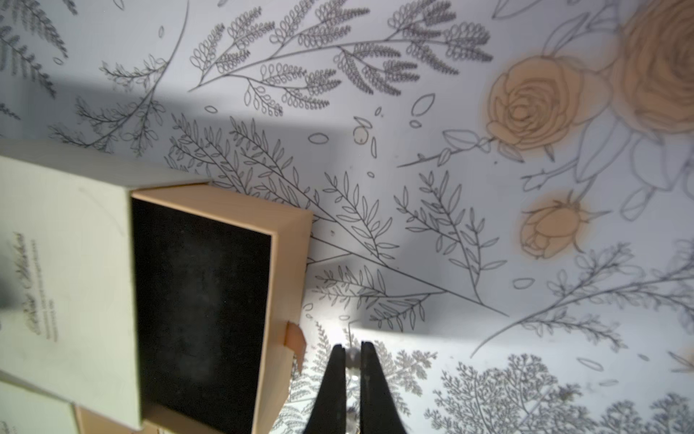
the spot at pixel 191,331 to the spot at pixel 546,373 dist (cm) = 13.5
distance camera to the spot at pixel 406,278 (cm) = 9.8
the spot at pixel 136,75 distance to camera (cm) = 10.4
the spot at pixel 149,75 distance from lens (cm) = 10.3
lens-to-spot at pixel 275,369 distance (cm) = 9.3
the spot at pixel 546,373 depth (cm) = 9.5
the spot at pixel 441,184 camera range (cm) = 8.8
